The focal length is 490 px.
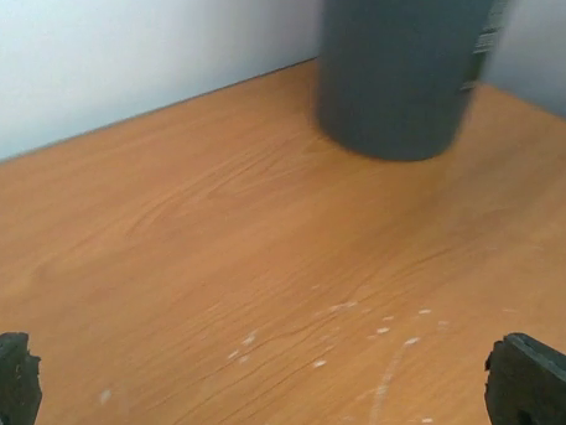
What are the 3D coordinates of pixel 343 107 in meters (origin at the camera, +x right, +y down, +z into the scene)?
(0.071, -0.125, 0.573)

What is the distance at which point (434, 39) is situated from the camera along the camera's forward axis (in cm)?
48.0

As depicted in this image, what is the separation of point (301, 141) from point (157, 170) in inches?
7.23

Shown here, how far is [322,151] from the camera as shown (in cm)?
60.2

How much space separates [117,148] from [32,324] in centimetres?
25.7

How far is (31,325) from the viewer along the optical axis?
0.40m

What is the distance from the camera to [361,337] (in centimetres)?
40.9

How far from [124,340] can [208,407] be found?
0.296 ft

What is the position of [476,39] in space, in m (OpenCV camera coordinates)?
(0.195, -0.176, 0.491)

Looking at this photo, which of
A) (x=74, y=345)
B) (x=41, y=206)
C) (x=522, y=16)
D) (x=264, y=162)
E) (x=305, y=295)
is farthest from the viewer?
(x=522, y=16)

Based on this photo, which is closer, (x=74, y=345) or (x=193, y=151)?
(x=74, y=345)

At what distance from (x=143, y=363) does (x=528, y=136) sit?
0.56m

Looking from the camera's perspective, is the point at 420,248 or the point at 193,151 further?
the point at 193,151

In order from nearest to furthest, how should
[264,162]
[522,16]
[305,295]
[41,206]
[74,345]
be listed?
[74,345] < [305,295] < [41,206] < [264,162] < [522,16]

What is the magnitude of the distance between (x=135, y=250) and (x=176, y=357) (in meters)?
0.13

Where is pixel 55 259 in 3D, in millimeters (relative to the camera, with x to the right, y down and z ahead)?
(-216, 44, 448)

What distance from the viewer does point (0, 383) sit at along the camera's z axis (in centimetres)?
8.0

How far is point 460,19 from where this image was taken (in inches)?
18.37

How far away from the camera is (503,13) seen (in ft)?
1.60

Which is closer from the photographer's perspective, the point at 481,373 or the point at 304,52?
the point at 481,373

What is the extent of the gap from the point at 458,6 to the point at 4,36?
473mm

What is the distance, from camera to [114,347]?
0.39 m

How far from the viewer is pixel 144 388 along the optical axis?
0.36 meters
